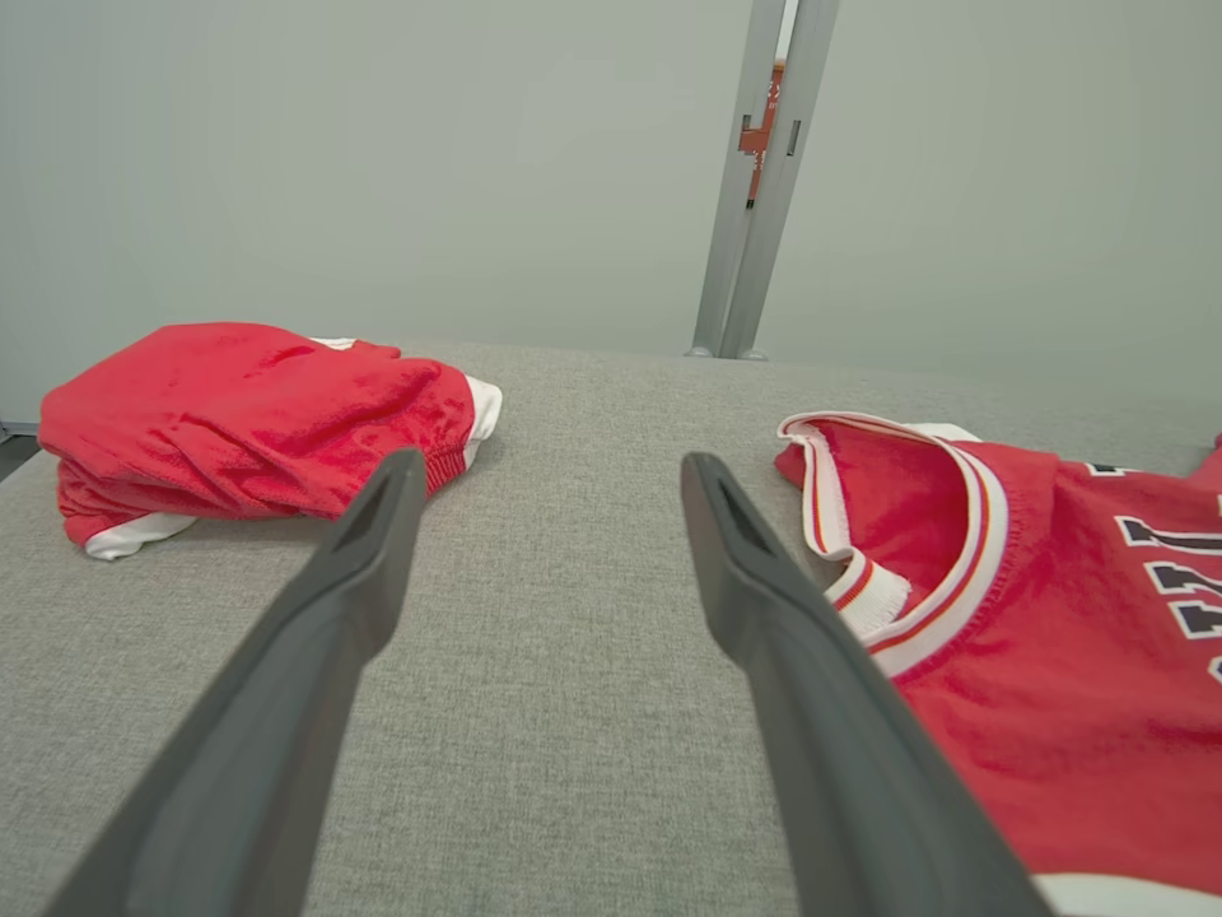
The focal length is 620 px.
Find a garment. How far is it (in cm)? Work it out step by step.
Position in the image: (236, 422)
Opposite edges: (60, 457), (479, 379)
Size in pixels = √((479 − 60)² + (457 − 379)²) = 426 px
Real size ≈ 18.0 cm
Depth = focal length × real size / size in pixels = 620 × 18.0 / 426 = 26.2 cm
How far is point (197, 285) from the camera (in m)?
0.747
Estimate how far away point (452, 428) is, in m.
0.291
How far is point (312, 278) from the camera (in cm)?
73.8
